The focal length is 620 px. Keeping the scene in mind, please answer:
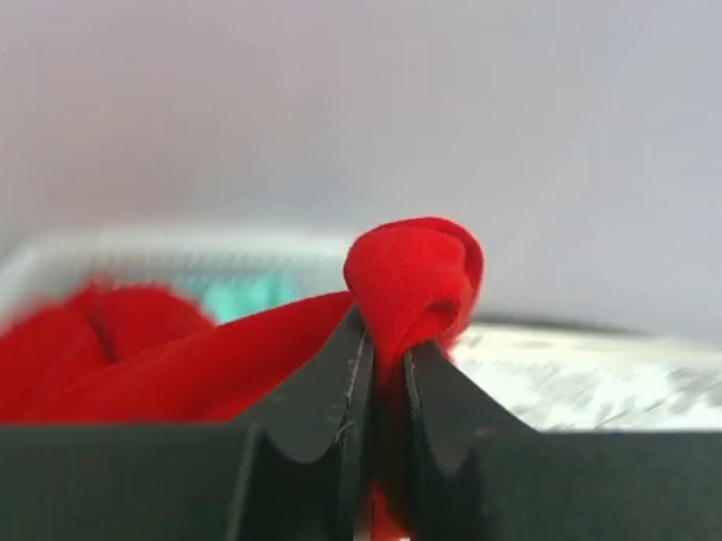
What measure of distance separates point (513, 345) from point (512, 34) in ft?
1.116

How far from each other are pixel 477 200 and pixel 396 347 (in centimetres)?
30.6

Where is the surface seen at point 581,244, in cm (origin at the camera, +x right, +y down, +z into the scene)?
(16.5, -2.0, 45.7)

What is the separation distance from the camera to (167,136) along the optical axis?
349mm

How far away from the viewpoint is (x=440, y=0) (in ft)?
0.899

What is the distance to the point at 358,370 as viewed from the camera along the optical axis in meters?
0.102

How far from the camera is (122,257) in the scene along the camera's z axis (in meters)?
0.421

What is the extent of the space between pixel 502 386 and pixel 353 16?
36.4 cm

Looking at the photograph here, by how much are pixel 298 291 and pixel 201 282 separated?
66mm

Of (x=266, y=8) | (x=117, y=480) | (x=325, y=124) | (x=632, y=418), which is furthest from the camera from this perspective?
(x=632, y=418)

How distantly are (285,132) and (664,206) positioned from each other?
0.259 m

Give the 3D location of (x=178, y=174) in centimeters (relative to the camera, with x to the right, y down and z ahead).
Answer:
(-11.0, -5.8, 37.9)

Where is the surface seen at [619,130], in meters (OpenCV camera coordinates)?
(0.149, -0.081, 0.347)

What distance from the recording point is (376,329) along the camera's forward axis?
0.408 feet

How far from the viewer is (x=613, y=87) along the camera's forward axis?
318 millimetres

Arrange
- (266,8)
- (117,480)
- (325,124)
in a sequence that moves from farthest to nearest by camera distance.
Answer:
(325,124)
(266,8)
(117,480)

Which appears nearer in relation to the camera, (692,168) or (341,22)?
(341,22)

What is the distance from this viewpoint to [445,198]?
40.7 cm

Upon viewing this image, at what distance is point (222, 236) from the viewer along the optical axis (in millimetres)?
435

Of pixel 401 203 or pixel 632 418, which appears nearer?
pixel 401 203

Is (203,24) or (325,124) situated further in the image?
(325,124)

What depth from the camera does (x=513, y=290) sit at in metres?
0.528
